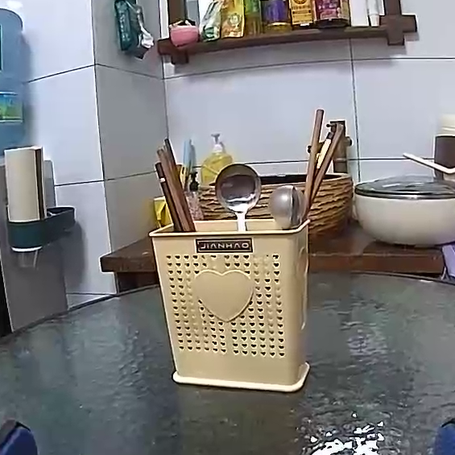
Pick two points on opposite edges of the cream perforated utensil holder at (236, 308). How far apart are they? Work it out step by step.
Actual span ≈ 13.6 cm
Edge pixels: (164, 306), (305, 305)
Span in the image = √((305 - 164)² + (306 - 305)²) = 141 px
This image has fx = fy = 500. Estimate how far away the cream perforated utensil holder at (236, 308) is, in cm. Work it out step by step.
Distance = focal length × actual span / span in the image = 500 × 13.6 / 141 = 48.2 cm
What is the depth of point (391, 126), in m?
1.347
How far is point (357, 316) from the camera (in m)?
0.658
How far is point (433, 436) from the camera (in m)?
0.367
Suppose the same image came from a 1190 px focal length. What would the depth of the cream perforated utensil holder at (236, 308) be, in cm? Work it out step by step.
Distance = focal length × actual span / span in the image = 1190 × 13.6 / 141 = 114.8 cm
